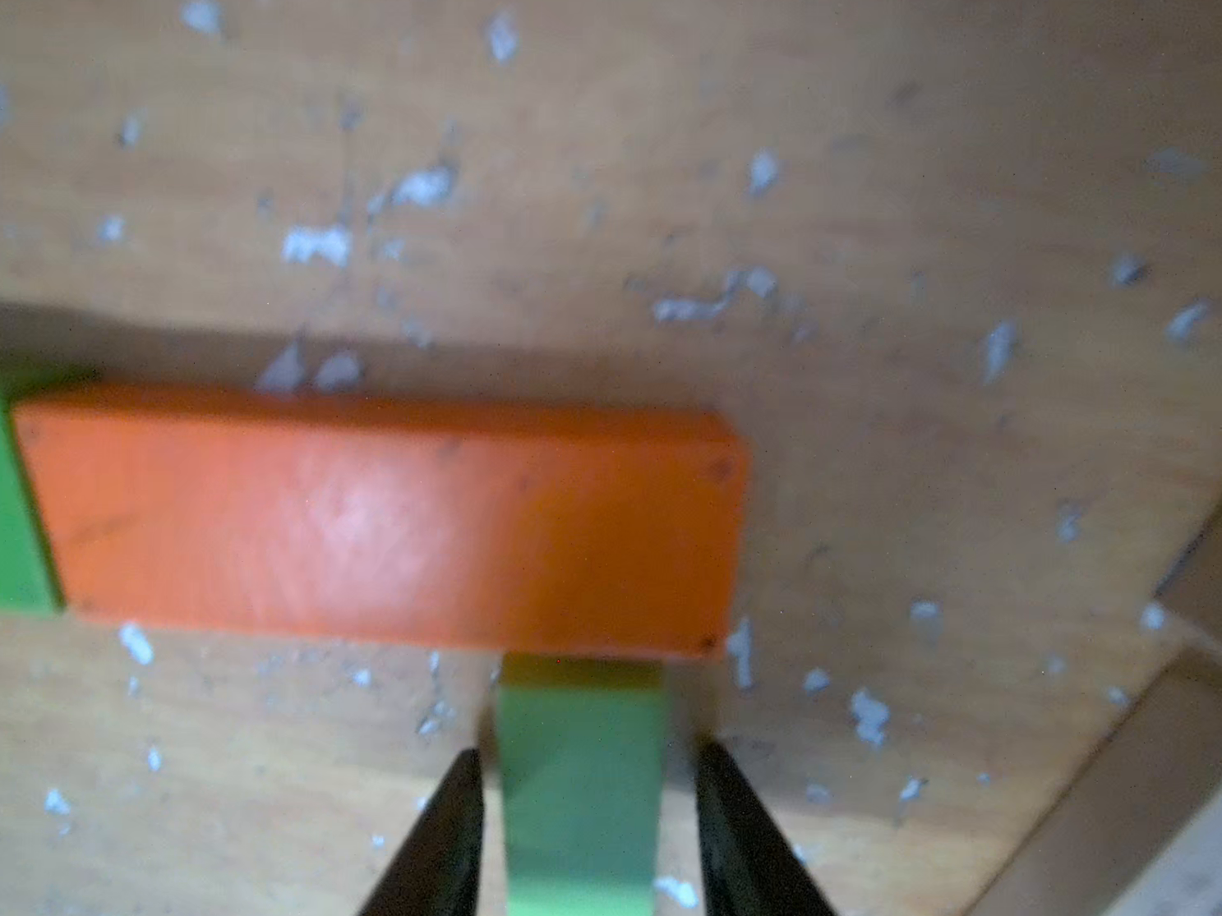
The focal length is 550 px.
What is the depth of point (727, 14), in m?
0.06
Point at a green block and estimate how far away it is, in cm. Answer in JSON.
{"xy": [577, 829], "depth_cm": 8.7}
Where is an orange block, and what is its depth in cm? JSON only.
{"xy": [377, 523], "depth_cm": 7.0}
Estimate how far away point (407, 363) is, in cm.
7.6
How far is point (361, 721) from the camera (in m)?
0.10
